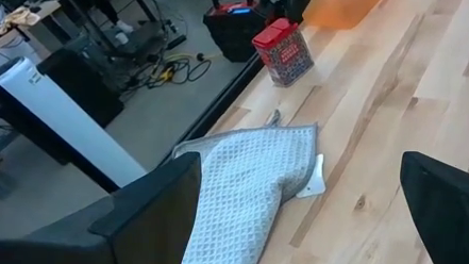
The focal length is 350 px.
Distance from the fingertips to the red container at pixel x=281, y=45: 41.6 centimeters.
